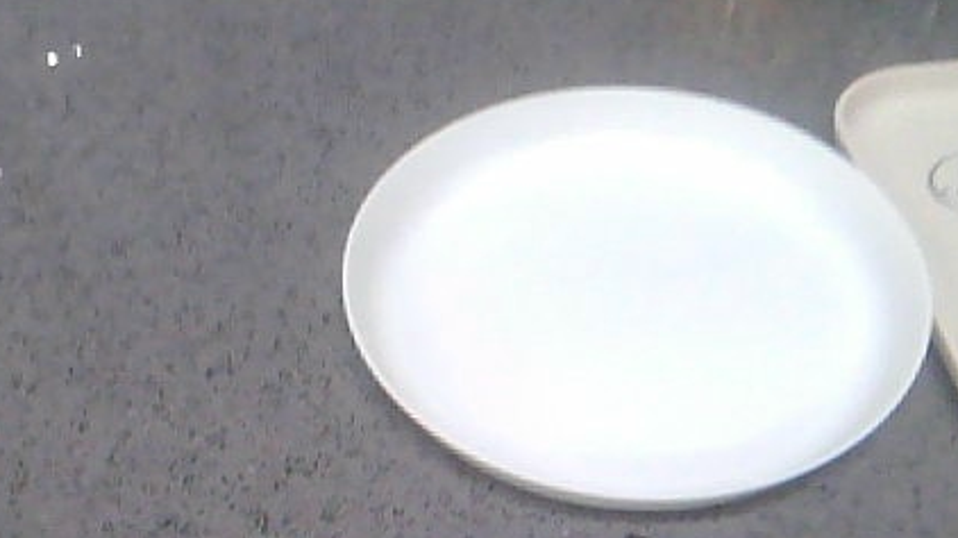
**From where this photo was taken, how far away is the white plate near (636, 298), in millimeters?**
379 millimeters

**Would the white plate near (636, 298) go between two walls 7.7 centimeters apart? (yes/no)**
no

